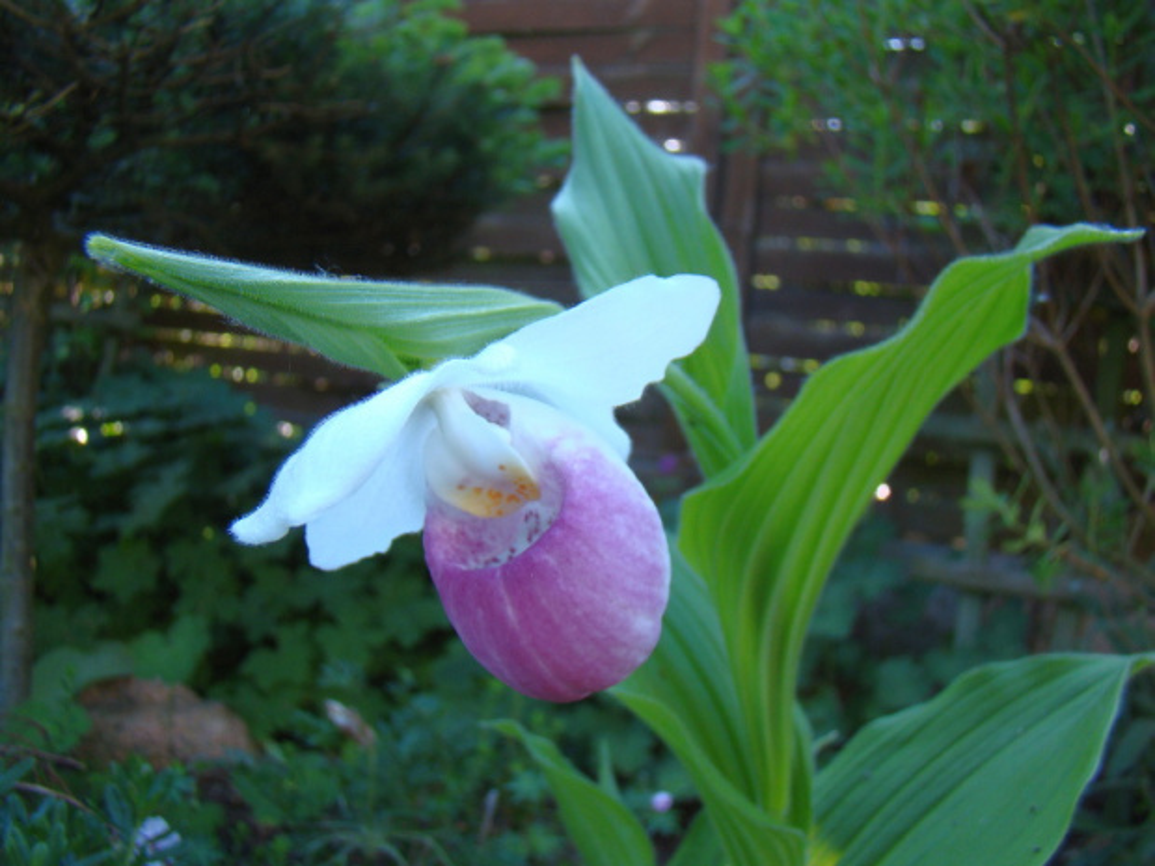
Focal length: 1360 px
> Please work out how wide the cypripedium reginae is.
The estimated width of the cypripedium reginae is 7.5 cm.
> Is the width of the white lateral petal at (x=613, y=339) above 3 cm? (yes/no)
No.
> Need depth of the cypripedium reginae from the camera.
From the lens, the cypripedium reginae is about 22.2 cm away.
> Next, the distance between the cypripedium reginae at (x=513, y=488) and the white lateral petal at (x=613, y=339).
The actual distance between the cypripedium reginae at (x=513, y=488) and the white lateral petal at (x=613, y=339) is close to 3.1 cm.
